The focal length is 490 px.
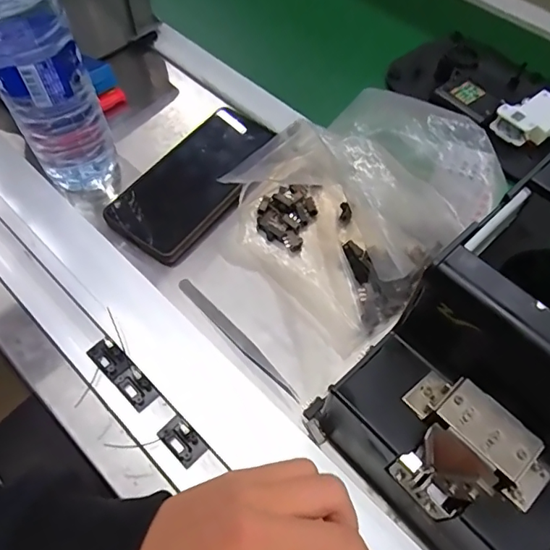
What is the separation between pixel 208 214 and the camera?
413 millimetres

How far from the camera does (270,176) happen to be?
0.41 meters

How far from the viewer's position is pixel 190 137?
46.5 cm

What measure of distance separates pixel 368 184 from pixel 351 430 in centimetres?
16.8

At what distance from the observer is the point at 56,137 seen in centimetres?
40.0

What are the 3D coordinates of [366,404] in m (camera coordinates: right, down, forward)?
(0.049, 0.070, 0.265)

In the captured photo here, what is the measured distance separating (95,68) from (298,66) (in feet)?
3.48

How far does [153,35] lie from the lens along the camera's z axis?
553mm

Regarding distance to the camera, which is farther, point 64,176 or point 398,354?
point 64,176

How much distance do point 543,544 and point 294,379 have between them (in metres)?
0.17

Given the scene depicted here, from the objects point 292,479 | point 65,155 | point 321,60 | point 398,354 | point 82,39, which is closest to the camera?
point 292,479

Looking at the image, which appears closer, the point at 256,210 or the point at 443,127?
the point at 443,127

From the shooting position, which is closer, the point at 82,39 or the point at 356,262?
the point at 356,262

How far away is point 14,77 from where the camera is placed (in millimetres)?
345

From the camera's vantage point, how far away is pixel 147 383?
1.049 feet

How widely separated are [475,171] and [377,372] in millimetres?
195

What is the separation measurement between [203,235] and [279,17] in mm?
1117

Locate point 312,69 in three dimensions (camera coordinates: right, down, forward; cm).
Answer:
(10.7, -59.1, 141.2)

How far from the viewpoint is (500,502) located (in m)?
0.24

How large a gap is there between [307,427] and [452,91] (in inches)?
14.11

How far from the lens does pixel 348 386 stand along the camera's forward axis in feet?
0.88

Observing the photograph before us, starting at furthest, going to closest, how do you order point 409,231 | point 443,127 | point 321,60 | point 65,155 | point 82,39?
point 321,60 → point 82,39 → point 65,155 → point 443,127 → point 409,231

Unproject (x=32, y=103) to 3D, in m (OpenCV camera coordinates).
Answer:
(-0.177, -0.125, 0.359)
